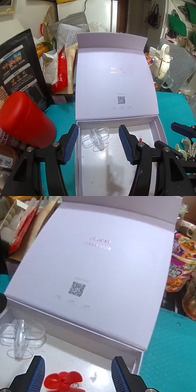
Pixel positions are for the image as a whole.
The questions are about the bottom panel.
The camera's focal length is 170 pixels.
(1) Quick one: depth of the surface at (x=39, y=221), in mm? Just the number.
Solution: 299
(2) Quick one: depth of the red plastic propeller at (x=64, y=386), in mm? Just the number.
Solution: 178
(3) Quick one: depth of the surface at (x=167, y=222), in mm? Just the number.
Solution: 265
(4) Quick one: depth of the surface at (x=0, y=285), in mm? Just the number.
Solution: 323
